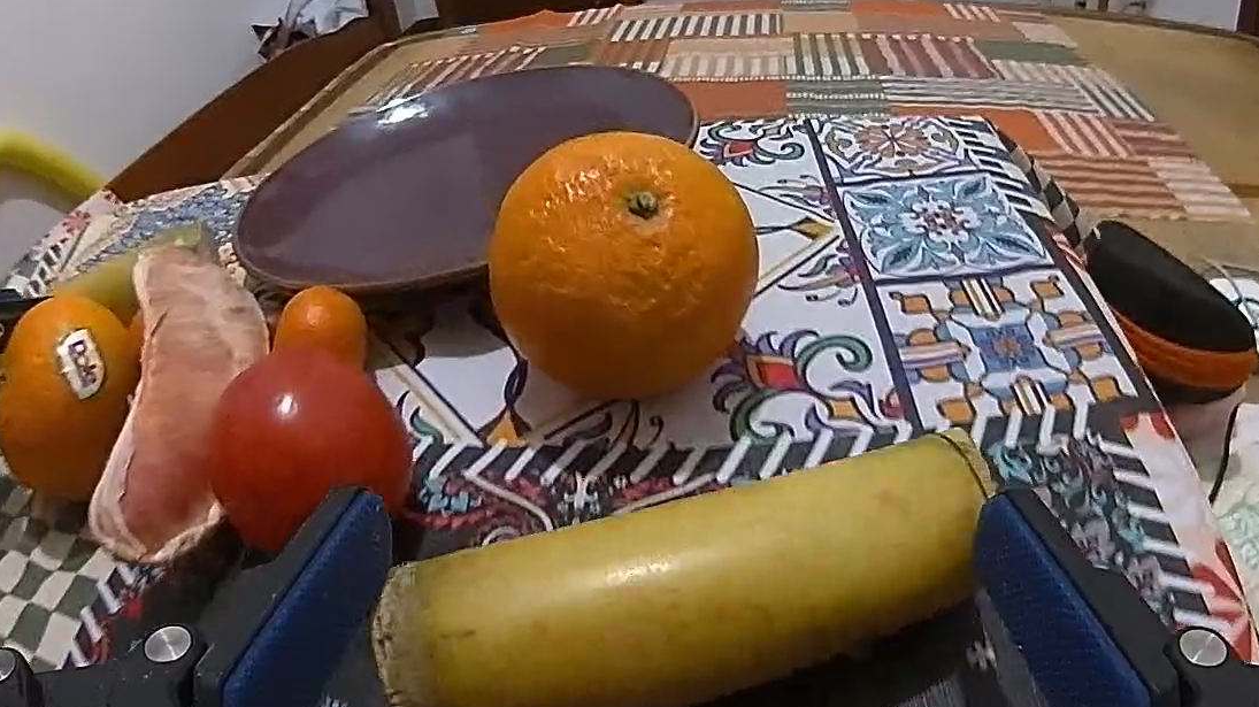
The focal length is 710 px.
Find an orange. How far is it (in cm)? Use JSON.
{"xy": [623, 261], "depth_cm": 15.2}
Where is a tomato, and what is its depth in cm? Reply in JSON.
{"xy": [304, 422], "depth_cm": 12.8}
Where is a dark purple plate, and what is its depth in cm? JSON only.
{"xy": [393, 199], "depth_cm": 28.3}
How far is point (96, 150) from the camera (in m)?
1.12
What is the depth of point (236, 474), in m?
0.12
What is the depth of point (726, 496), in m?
0.12
